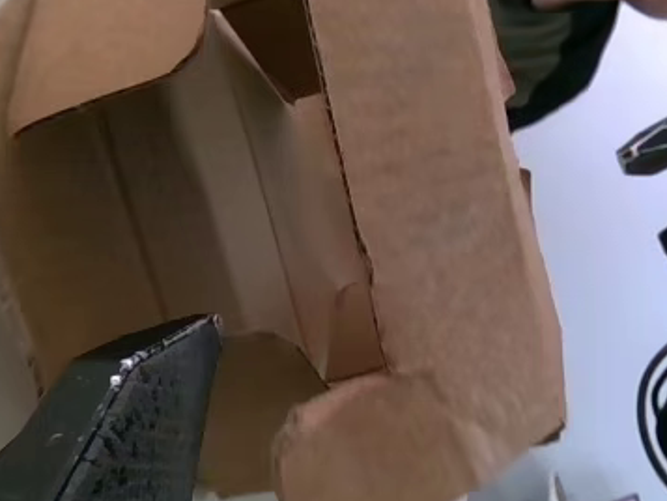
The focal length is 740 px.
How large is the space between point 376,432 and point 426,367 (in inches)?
0.44

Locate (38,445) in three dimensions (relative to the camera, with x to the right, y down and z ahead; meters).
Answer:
(-0.026, 0.017, 0.067)

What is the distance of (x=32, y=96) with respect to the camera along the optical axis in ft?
0.395

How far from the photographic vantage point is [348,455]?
0.096 m

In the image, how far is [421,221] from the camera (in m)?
0.100

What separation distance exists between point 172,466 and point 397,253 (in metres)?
0.039

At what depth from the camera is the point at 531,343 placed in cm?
10.4

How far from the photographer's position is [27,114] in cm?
11.8

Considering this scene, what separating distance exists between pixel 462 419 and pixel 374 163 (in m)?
0.037

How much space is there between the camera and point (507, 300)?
4.05 inches

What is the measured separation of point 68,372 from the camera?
7.6cm

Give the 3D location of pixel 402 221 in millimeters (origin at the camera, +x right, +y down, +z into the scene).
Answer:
(9, -4, 99)

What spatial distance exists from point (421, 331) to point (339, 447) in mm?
19

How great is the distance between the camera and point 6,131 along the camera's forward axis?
0.121 m

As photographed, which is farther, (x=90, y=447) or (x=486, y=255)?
(x=486, y=255)

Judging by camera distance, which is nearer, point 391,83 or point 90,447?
point 90,447

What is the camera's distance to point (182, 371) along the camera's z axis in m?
0.086

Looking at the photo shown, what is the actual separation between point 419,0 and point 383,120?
0.018m

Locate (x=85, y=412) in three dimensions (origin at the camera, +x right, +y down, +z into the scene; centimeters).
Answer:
(-2.3, 1.5, 6.9)
